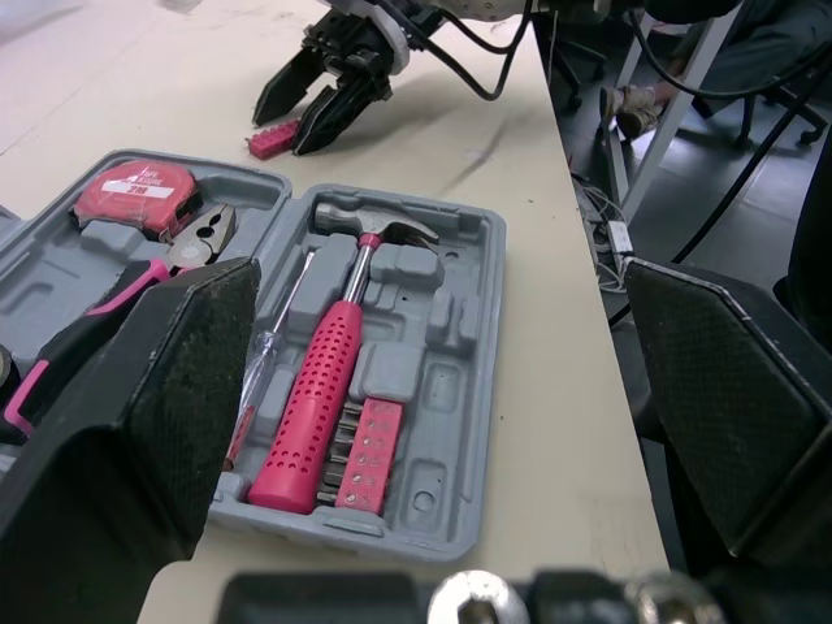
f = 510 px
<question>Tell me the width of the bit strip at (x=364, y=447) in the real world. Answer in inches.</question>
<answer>0.6 in wide.</answer>
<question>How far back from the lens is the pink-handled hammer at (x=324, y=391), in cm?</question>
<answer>It's 20.4 cm away.</answer>
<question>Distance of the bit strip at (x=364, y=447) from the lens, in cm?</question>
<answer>I'd say 19.0 cm.</answer>
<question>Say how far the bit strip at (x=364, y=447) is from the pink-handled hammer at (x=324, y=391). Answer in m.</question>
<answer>That's roughly 0.029 m.</answer>
